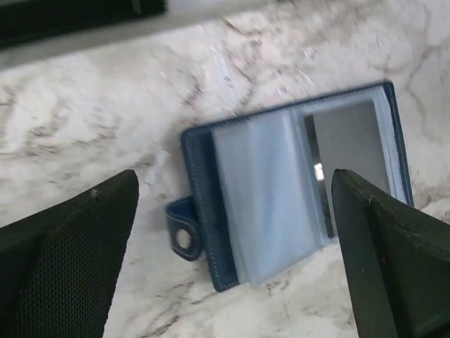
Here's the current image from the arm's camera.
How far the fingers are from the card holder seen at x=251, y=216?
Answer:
About 8.1 cm.
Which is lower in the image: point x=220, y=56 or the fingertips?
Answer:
The fingertips.
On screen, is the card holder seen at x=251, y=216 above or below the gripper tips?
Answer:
Below.
